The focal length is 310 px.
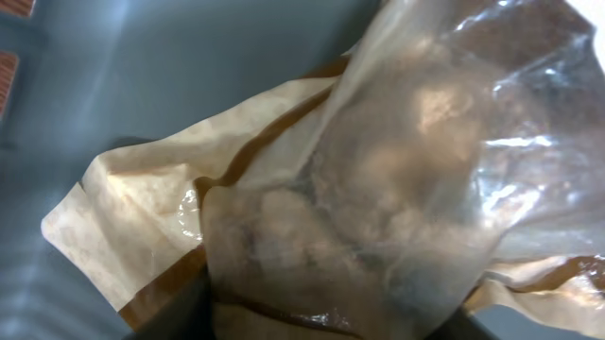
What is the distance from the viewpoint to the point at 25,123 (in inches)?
3.77

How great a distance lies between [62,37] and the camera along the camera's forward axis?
0.299 ft

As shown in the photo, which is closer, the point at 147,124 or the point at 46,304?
the point at 147,124

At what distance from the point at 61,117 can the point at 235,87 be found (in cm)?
5.9

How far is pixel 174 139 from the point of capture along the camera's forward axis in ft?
0.324

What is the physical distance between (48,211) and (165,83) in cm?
6.4

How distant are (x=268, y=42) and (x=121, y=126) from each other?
5.7 centimetres

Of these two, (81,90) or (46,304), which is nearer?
(81,90)

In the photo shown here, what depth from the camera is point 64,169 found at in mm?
104

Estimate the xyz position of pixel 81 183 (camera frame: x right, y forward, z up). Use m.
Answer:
(-0.076, 0.104, -0.004)

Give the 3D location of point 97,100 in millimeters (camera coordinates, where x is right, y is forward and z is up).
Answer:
(-68, 100, 23)

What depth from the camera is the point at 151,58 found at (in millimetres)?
96

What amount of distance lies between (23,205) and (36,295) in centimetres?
4.2

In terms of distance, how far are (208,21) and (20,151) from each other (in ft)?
0.245

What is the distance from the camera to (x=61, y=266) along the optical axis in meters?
0.118

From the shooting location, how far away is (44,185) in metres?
0.105

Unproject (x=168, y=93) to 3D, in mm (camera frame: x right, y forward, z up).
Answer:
(-43, 98, 25)

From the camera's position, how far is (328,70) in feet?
0.302

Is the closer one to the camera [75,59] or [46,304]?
[75,59]

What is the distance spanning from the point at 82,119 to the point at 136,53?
2.9cm

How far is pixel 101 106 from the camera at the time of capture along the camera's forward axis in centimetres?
10.0
